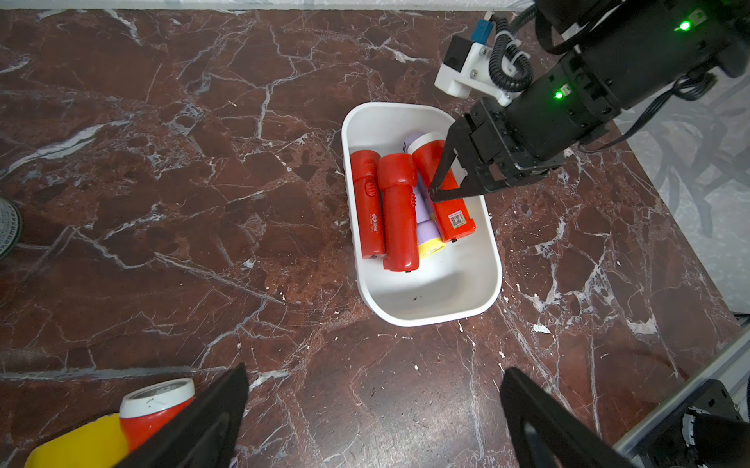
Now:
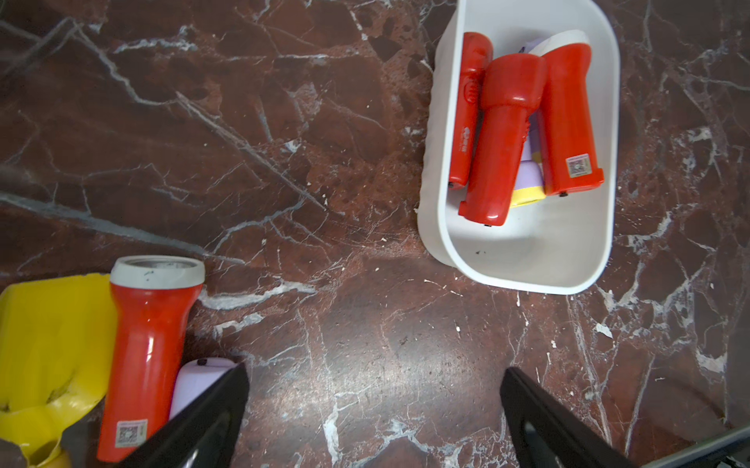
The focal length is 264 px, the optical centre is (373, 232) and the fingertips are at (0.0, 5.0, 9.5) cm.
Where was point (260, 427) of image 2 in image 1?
out of view
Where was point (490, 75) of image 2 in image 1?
[379, 171]
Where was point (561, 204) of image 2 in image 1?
[467, 241]
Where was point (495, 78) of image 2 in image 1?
[382, 171]
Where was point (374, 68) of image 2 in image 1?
[301, 188]
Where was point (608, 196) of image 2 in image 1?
[488, 231]
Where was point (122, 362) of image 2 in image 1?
out of view
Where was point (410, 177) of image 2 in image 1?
[346, 257]
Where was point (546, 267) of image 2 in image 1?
[471, 292]
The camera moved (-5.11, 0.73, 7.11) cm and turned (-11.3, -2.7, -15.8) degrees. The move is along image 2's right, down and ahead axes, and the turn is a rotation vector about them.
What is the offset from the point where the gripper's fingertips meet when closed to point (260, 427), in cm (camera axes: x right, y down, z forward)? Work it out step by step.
Same point in image 1: out of view, so can't triangulate
Estimated depth ≈ 20.6 cm
Right of the camera ≈ -8.9 cm
Down from the camera ≈ 14.3 cm
Offset = (right, down, depth) - fingertips = (-8.9, 14.3, 20.6) - (0.0, 5.0, 9.5) = (-8.9, 9.3, 11.1) cm
Between the fingers? no
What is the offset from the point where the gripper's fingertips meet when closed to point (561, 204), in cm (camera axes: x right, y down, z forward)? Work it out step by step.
Same point in image 1: (467, 241)
Lens distortion: small
Without the rotation = (467, 241) rotated by (11.3, 2.7, 15.8) degrees = (483, 217)
Disparity in x = 483 - 561 = -78 px
Pixels from centre = 483 - 373 = 110 px
Depth = (focal length * move right - pixels from centre * move ahead) / disparity = (264 * (-5.11) - 110 * 7.11) / (-78) = (-1349.04 - 782.1) / (-78) = -2131.14 / (-78) = 27.3 cm
Right of the camera ≈ 19.5 cm
Down from the camera ≈ -2.7 cm
Offset = (right, down, depth) - fingertips = (19.5, -2.7, 27.3) - (0.0, 5.0, 9.5) = (19.5, -7.7, 17.8) cm
Between the fingers? no
